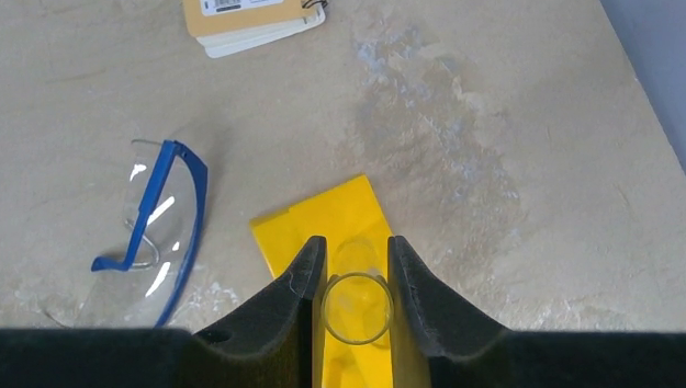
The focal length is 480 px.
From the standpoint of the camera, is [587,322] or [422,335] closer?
[422,335]

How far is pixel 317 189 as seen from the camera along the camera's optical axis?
306 mm

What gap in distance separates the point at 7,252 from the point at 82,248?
0.157 ft

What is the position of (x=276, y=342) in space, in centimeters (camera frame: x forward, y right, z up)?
(7.1, -1.0, -2.2)

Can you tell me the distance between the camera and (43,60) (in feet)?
1.014

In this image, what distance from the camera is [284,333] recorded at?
7.7 centimetres

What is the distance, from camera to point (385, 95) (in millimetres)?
306

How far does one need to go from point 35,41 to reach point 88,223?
12.1 centimetres

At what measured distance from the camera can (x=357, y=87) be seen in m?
0.307

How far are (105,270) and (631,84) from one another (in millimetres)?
361

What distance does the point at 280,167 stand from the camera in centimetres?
30.6

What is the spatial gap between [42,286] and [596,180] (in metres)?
0.362

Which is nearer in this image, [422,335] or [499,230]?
[422,335]

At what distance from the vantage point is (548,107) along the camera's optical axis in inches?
12.01

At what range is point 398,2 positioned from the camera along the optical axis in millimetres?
307

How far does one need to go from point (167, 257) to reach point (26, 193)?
0.320ft

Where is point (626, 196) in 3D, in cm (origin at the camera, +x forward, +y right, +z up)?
(30.4, 18.6, -0.2)

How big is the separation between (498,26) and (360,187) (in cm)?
13.9

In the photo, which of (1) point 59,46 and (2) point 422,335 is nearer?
(2) point 422,335

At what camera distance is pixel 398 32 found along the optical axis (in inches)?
12.08

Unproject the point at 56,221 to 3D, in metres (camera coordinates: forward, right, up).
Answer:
(0.307, -0.181, -0.018)
